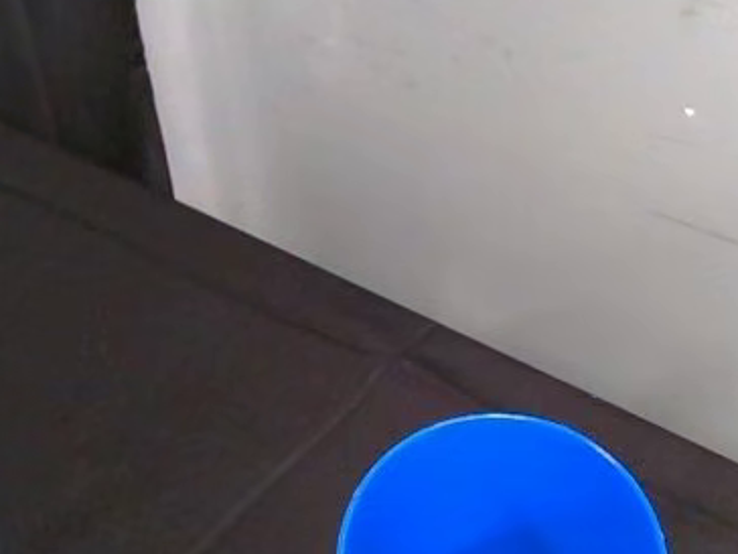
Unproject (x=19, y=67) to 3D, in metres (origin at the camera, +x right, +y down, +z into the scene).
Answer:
(-0.335, -0.199, 0.818)

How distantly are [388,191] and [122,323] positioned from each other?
0.405 m

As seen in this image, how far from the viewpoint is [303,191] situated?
3.009 ft

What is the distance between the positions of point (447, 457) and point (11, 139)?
0.593 m

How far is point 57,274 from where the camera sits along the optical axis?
20.07 inches

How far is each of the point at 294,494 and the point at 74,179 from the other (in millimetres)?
341

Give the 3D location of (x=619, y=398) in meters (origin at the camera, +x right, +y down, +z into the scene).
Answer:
(0.239, 0.116, 0.740)

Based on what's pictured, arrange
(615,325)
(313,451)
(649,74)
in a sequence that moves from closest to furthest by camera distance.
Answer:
(313,451), (649,74), (615,325)

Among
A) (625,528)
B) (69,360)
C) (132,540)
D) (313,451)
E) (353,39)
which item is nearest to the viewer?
(625,528)

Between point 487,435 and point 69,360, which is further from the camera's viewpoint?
point 69,360

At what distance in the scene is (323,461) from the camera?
1.245ft

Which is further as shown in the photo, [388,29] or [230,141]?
[230,141]

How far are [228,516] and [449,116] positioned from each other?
1.526 feet

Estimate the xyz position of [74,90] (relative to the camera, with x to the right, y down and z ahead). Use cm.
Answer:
(-28.3, -17.9, 81.6)

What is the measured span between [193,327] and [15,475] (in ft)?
0.404

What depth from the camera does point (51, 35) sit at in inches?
31.46

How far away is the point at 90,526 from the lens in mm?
356

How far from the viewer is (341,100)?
2.654ft

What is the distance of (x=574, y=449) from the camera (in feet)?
0.513

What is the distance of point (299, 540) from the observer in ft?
1.128

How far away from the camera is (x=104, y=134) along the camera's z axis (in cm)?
81.9

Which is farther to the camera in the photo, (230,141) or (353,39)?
(230,141)

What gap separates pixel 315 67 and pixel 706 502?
595mm
